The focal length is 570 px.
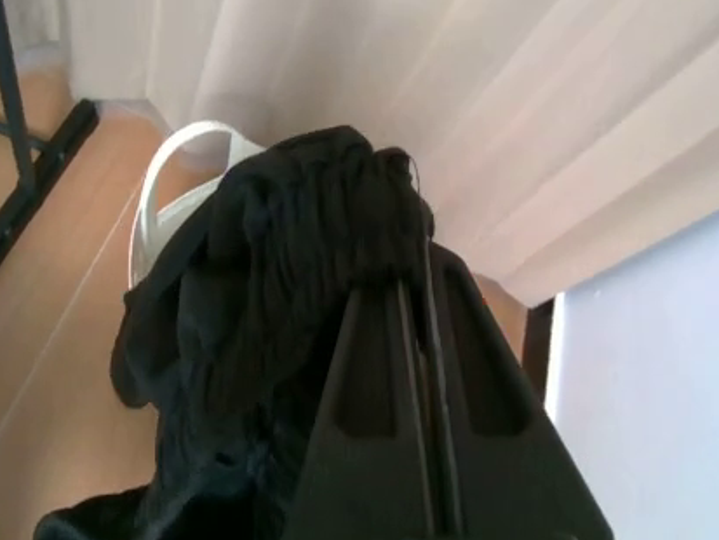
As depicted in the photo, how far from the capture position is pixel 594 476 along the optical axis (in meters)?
0.893

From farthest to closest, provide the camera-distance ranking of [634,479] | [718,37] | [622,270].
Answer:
[622,270]
[634,479]
[718,37]

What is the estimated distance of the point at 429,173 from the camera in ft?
3.267

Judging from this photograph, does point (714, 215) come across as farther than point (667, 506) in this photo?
Yes

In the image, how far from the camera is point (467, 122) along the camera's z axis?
867 mm

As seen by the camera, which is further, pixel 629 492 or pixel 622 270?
pixel 622 270

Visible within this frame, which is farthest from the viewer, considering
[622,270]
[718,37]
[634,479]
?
[622,270]

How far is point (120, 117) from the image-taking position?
105.9 cm

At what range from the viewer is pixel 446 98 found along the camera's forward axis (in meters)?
0.838

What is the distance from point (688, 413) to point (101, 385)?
854 mm

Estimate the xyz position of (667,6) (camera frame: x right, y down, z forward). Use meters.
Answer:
(0.347, -0.297, 0.635)

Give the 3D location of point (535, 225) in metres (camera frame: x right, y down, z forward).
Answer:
(0.319, -0.080, 1.027)

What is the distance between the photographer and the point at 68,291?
891mm

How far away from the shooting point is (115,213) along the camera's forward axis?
3.203 feet

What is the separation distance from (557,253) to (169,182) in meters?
0.735

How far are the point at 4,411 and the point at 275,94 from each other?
626 mm

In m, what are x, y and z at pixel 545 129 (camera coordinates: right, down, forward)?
(0.274, -0.206, 0.834)

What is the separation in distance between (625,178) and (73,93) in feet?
3.071

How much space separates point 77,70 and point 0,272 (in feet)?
1.166

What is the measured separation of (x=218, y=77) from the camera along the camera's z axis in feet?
2.907

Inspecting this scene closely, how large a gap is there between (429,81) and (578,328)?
562mm

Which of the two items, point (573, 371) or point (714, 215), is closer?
point (714, 215)

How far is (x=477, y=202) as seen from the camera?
3.356ft
